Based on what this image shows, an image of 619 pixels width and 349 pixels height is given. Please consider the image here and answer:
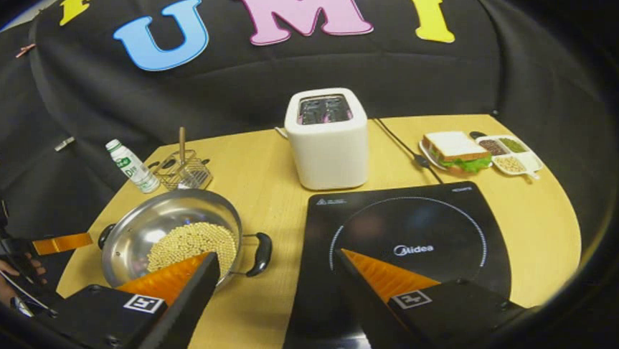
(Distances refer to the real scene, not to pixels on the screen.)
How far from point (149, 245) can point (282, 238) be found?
0.810ft

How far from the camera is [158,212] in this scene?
12.64 inches

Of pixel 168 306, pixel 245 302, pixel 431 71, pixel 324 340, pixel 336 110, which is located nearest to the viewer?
pixel 168 306

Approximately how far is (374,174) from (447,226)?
197 millimetres

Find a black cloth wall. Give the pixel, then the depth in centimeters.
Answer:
[272,86], 60.4 centimeters

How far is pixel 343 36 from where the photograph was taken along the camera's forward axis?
1.571 ft

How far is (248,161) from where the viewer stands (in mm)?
514

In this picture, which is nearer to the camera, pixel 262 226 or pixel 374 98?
pixel 262 226

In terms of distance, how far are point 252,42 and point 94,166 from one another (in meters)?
0.999

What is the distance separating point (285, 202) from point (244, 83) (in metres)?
0.452

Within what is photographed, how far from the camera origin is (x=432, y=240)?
22.4cm

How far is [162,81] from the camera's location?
536 millimetres

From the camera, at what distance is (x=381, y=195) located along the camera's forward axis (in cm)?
30.4

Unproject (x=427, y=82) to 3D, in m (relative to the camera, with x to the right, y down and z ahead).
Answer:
(0.422, -0.349, 0.574)

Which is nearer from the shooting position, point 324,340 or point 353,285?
point 353,285

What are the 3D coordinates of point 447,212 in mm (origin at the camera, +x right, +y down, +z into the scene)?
(203, 56, 253)

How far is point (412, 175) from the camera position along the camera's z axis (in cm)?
38.1

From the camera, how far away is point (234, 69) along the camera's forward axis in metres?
0.547
